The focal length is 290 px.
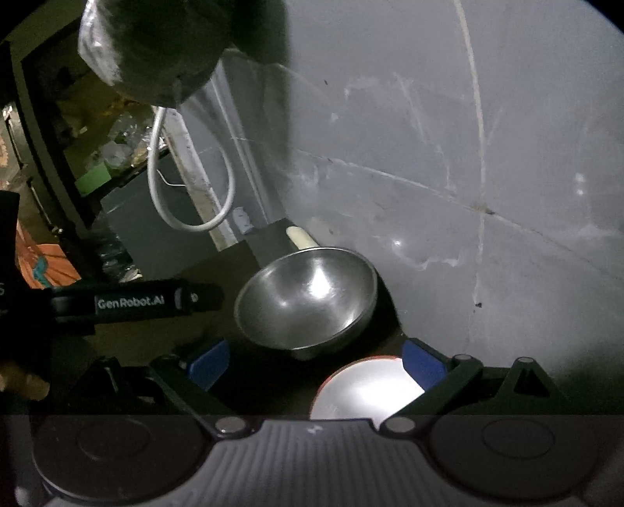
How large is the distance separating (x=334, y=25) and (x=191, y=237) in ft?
3.396

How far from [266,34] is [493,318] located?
268 mm

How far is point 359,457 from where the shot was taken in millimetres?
44

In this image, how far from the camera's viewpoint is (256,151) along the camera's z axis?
0.448m

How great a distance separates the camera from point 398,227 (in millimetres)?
173

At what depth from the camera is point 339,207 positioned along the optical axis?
0.808ft

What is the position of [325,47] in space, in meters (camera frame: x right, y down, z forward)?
(0.006, -0.131, 0.135)

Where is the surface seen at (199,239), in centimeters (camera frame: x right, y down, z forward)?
(-44.7, -11.4, 105.0)

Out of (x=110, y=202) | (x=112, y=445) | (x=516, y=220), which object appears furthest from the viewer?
(x=110, y=202)

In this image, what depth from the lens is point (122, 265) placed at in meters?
1.355

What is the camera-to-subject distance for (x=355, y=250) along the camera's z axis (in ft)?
0.861

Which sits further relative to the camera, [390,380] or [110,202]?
[110,202]

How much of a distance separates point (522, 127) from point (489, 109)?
1.4 centimetres

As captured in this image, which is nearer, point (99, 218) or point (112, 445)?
point (112, 445)

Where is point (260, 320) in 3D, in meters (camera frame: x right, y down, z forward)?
(-0.049, 0.045, 0.250)

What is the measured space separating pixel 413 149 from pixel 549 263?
0.081 metres

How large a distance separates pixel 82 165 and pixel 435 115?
2047mm

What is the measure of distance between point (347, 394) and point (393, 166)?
0.455 ft

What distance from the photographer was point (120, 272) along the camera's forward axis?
1.357 m

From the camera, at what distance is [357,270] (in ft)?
0.818

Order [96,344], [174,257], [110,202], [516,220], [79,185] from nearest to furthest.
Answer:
1. [516,220]
2. [96,344]
3. [110,202]
4. [174,257]
5. [79,185]

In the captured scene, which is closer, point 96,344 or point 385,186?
point 385,186

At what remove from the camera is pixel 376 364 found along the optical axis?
0.181 m
